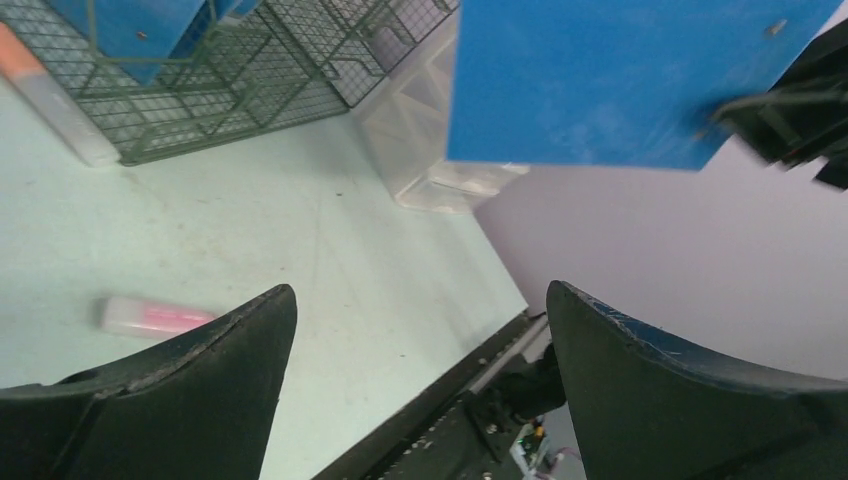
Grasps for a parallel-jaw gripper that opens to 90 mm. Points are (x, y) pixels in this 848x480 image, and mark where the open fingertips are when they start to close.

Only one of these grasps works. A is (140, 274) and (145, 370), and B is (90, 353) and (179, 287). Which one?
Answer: A

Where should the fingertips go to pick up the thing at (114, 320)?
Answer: [[154, 285], [157, 358]]

